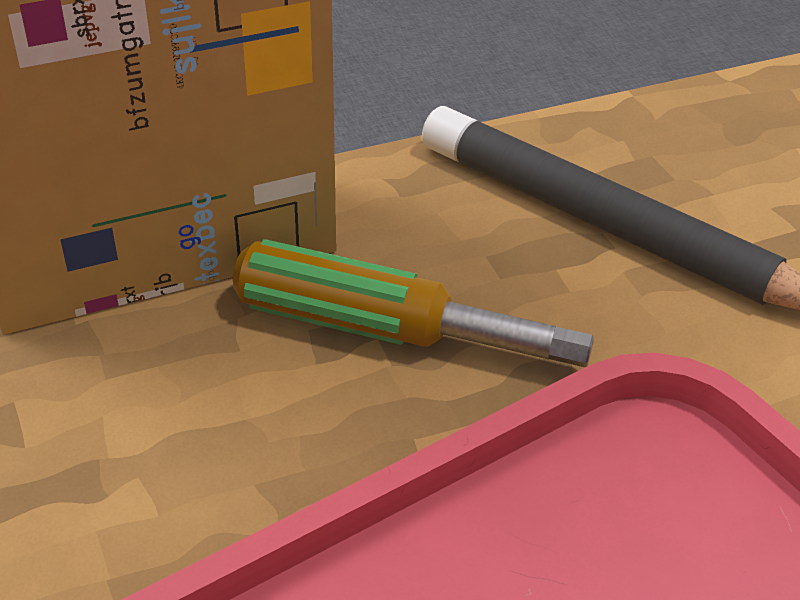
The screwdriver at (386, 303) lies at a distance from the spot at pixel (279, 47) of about 70 mm.
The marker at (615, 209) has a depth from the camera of 344 mm.
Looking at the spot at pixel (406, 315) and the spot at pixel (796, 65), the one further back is the spot at pixel (796, 65).
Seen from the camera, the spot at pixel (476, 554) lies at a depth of 266 mm.
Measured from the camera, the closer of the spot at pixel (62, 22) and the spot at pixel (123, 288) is the spot at pixel (62, 22).
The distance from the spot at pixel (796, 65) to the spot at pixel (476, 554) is 248 mm.
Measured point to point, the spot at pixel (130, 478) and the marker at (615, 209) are 157 mm apart.
